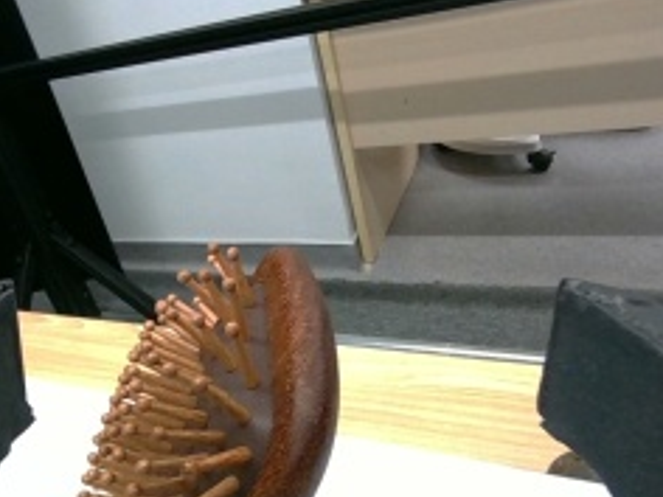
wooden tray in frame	nope
the brush at pixel (x=240, y=425) distance from viewpoint	11.7 cm
